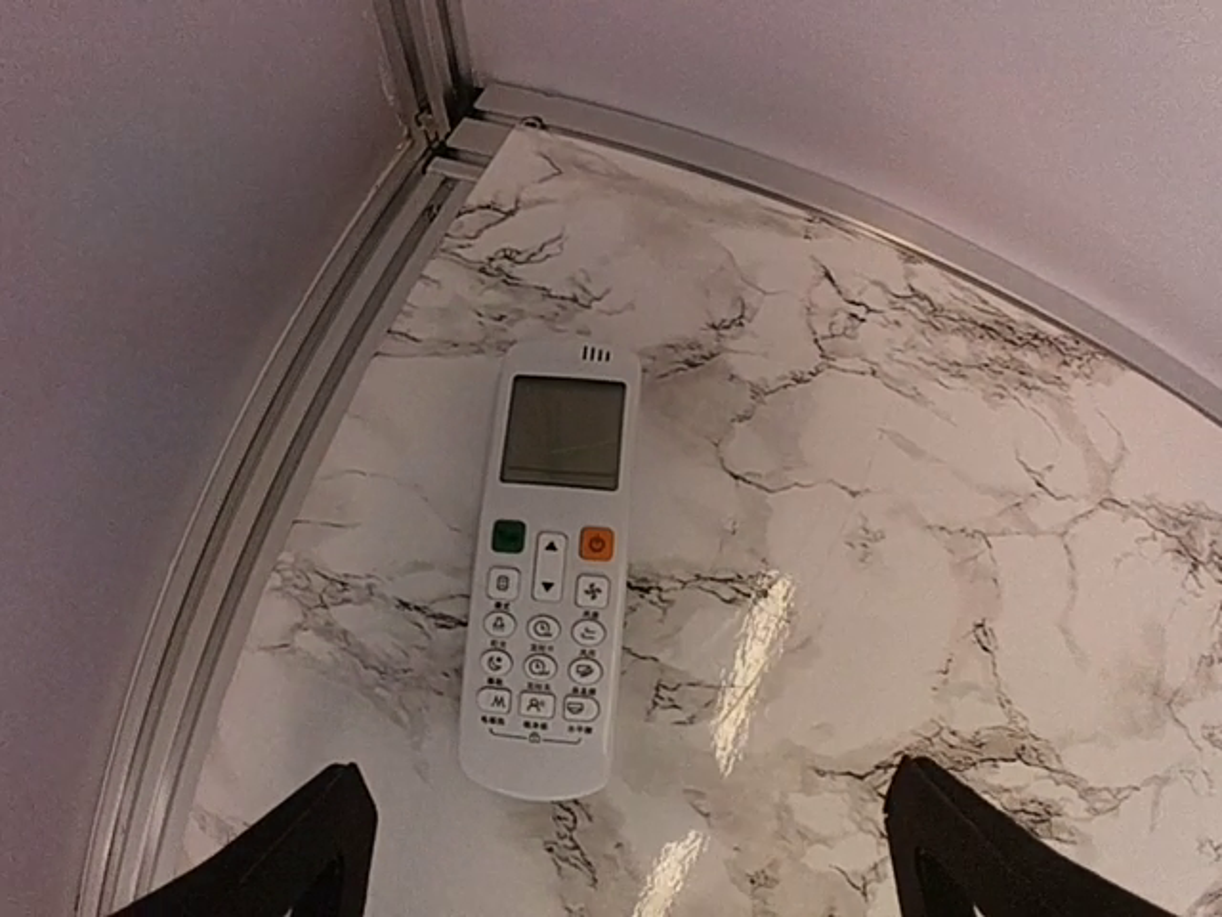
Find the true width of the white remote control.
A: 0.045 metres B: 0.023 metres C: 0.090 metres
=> A
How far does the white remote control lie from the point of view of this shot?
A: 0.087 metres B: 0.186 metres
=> B
